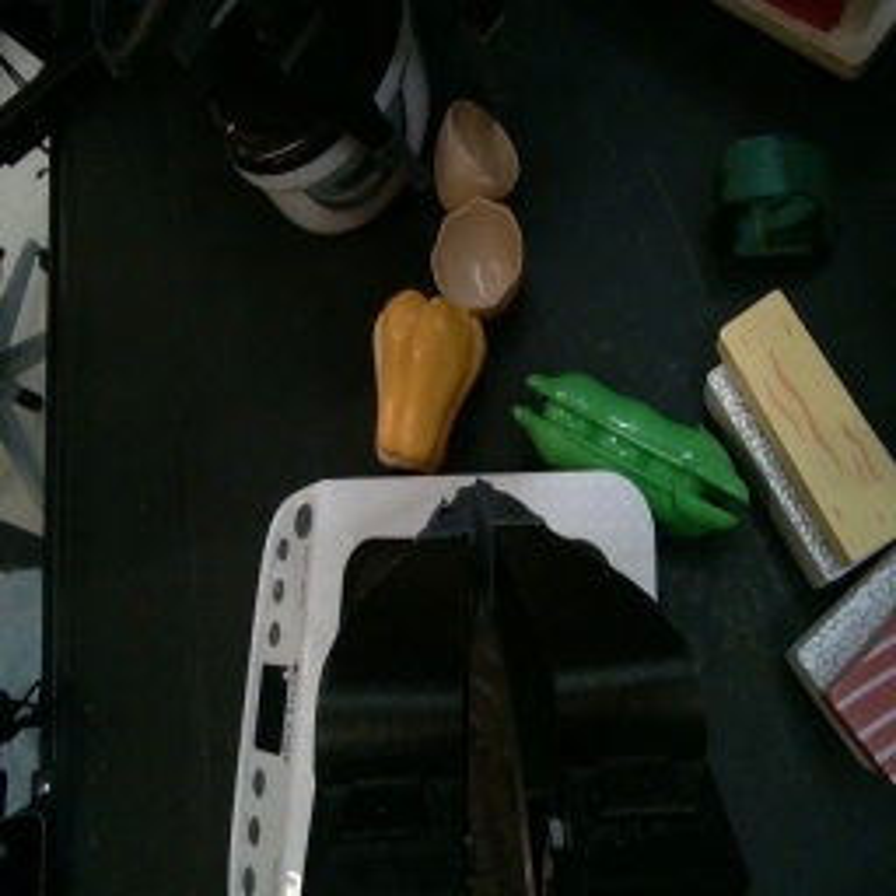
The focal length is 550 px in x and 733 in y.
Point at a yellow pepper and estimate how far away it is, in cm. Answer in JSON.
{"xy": [428, 351], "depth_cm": 23.2}
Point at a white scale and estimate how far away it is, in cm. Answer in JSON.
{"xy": [313, 537], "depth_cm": 24.7}
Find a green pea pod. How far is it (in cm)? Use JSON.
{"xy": [691, 488], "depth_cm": 20.4}
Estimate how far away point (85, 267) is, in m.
0.39
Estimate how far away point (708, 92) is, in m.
0.26
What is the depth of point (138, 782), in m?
0.27
